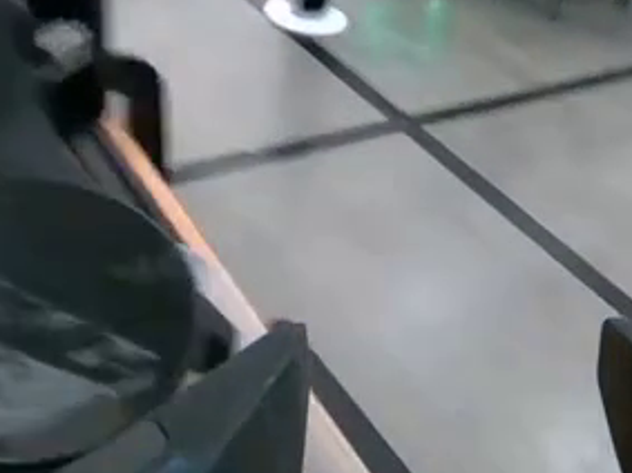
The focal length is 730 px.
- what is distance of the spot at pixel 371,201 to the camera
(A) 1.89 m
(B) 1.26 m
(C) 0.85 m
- A
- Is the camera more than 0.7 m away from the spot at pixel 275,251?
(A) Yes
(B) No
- A
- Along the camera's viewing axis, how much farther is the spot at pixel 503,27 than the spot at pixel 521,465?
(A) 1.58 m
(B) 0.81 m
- A
